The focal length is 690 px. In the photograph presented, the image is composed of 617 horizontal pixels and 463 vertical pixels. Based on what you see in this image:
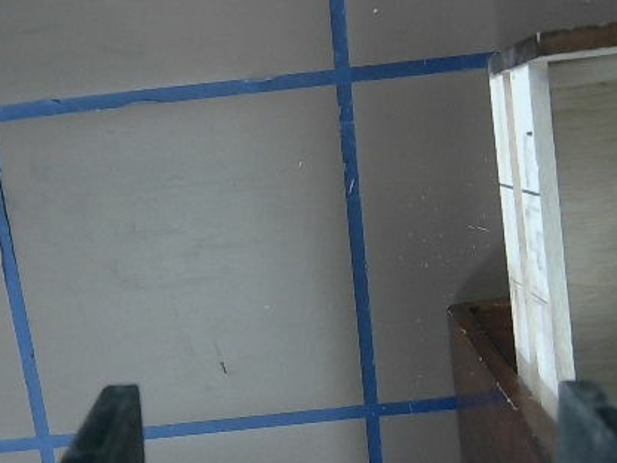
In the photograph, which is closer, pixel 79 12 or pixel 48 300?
pixel 79 12

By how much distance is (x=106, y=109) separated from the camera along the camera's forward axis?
45.0cm

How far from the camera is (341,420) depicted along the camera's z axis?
0.497 m

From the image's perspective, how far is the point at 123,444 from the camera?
0.425 feet

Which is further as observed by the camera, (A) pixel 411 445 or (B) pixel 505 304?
(A) pixel 411 445

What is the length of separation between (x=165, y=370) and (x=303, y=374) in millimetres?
97

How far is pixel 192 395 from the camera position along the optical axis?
49.2 centimetres

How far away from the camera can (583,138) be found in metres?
0.340

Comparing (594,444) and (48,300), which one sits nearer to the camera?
(594,444)

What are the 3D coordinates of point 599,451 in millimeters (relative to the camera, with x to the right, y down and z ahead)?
(51, 38, 122)

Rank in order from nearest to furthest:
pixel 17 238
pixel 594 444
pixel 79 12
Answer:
pixel 594 444 < pixel 79 12 < pixel 17 238

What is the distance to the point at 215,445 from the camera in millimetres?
500

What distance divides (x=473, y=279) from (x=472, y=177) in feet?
0.231

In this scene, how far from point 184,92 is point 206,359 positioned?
0.184 meters

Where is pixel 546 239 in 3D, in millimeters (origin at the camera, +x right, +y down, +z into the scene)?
(102, 3, 298)

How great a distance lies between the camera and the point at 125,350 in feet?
1.590

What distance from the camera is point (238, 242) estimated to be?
0.470 m

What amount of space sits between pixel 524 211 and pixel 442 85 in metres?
0.156

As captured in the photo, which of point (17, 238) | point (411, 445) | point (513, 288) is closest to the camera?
point (513, 288)

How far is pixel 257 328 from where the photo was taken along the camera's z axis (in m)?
0.482

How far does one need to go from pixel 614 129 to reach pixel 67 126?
32.8 centimetres

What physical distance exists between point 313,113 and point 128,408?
13.39 inches

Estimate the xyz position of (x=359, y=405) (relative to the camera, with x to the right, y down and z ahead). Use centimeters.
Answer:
(3.6, 12.4, 49.5)
